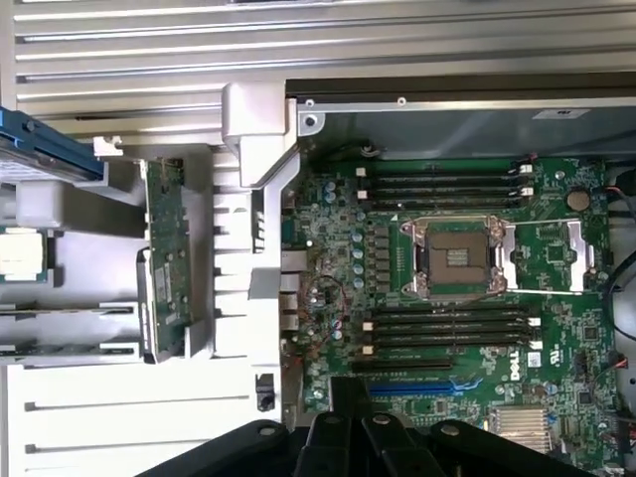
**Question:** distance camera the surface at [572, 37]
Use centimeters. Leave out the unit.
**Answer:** 37.6

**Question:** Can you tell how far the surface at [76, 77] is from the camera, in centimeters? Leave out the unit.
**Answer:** 38.8

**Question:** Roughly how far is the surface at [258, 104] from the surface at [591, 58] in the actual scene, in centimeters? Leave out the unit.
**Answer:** 35.5

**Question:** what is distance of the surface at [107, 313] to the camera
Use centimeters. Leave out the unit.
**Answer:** 35.8

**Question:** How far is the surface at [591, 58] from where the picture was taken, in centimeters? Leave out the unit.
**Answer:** 37.5

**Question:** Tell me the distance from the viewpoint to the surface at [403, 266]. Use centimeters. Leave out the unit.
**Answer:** 35.9

